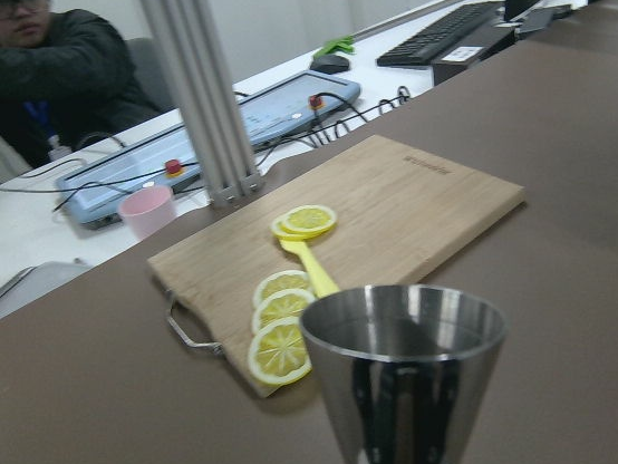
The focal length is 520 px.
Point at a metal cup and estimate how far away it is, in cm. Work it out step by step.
Position in the image: (413, 393)
Opposite edges: (321, 386), (485, 386)
Size in pixels = 485 - 321 = 164 px
Actual size ≈ 3.8 cm
Depth = focal length · actual size / size in pixels = 520 · 3.8 / 164 = 12.0 cm
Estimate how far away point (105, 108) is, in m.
1.27
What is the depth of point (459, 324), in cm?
14.1
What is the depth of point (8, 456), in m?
0.40
